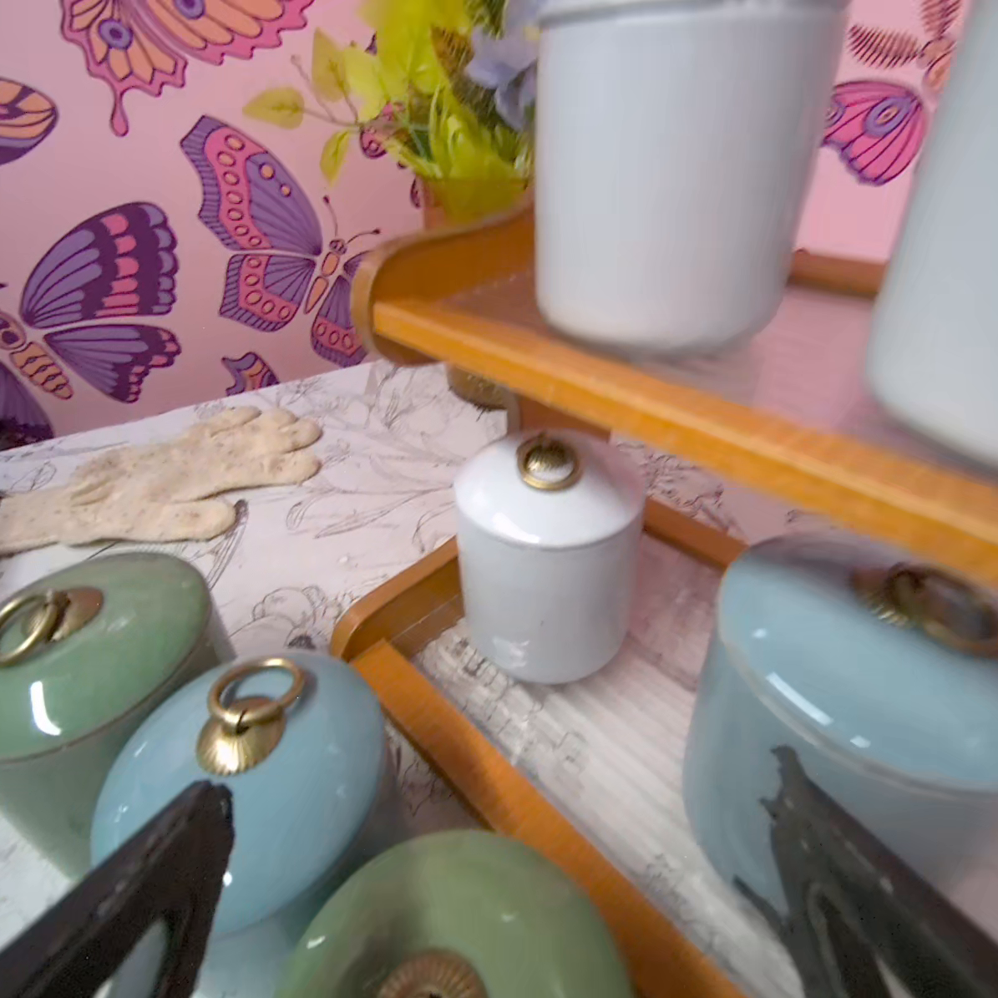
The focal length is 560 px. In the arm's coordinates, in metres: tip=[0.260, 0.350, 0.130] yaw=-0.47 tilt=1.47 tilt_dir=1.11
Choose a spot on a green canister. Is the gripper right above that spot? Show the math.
Green canister: pixel (462, 902)
Going straight down, the gripper lands at: (506, 936)
Error right in the image ≈ -0.009 m
Error up in the image ≈ 0.004 m
Image right, in the arm's axes = (cos(yaw), sin(yaw)) = (cos(-0.47), sin(-0.47)) = (0.892, -0.453)
Image up, in the arm's axes = (-sin(yaw), cos(yaw)) = (0.453, 0.892)
Move = error right × image right + error up × image up = -0.009 × (0.892, -0.453) + 0.004 × (0.453, 0.892) = (-0.006, 0.008) m
Target = tip + move = (0.260, 0.350) + (-0.006, 0.008) = (0.254, 0.358) m
Length of the move = √((-0.006)² + 0.008²) = 0.010 m
Lined up (within 0.02 m)? 0.010 < 0.02, so yes
